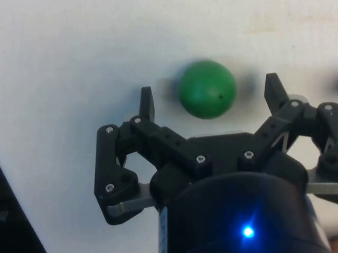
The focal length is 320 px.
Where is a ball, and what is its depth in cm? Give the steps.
Position in the image: (206, 89)
Opposite edges: (184, 71), (229, 108)
Size in pixels = √((229 - 184)² + (108 - 71)²) = 58 px
Real size ≈ 4.3 cm
Depth = focal length × real size / size in pixels = 320 × 4.3 / 58 = 23.7 cm
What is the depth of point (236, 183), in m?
0.117
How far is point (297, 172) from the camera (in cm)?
13.2
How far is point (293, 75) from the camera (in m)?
0.259
